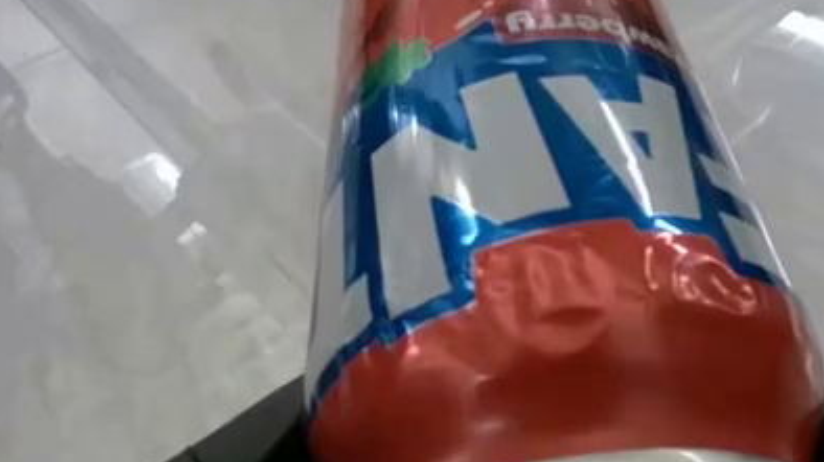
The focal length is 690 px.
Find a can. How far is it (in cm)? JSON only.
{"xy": [563, 364], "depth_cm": 6.4}
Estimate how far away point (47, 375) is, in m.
0.141
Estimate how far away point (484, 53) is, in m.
0.088
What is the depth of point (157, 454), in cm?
12.9
